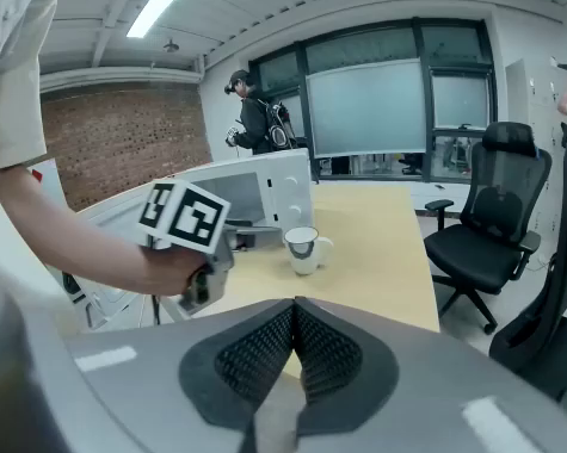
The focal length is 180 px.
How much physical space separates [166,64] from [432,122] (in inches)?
157.56

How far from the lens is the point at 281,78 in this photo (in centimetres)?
231.9

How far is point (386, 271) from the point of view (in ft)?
1.19

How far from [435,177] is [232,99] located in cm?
330.9

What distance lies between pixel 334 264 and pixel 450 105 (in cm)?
257.3

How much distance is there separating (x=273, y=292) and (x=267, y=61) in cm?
339.9

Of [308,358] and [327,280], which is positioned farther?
[327,280]

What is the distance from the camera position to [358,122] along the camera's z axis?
2.06 m

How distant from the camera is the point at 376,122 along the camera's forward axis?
1.94 meters

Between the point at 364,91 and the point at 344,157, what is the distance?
0.97 metres

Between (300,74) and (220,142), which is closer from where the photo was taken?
(300,74)

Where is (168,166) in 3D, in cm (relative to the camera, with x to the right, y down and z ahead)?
(-195.3, -98.8, 269.5)

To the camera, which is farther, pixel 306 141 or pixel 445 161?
pixel 306 141

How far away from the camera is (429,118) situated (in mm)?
1557

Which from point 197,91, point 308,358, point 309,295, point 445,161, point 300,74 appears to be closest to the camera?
point 308,358

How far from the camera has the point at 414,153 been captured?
6.238 ft

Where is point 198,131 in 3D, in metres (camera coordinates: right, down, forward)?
(-1.632, -1.768, 3.002)

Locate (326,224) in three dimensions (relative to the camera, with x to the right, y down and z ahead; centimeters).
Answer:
(15.0, -0.6, 61.8)

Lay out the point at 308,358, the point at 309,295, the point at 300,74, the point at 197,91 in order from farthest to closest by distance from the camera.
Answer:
the point at 197,91, the point at 300,74, the point at 309,295, the point at 308,358

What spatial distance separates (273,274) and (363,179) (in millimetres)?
2415

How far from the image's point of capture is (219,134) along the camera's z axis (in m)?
3.01

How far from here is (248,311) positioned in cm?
9.3

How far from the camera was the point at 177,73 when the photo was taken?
206.5cm
